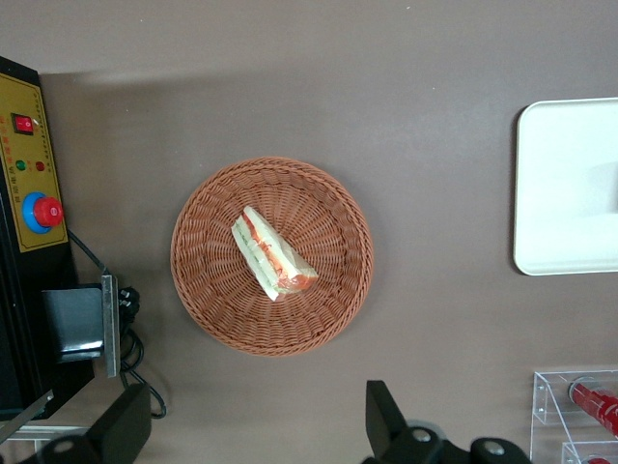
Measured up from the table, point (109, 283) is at 0.078m.
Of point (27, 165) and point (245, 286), point (27, 165) is higher.
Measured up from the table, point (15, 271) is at 0.134m.
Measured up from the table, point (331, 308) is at 0.034m.
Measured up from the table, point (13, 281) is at 0.139m.
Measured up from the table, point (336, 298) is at 0.028m.
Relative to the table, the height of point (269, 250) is 0.092m.
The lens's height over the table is 0.582m.
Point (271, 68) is 0.000m above the table.
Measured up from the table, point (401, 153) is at 0.000m.
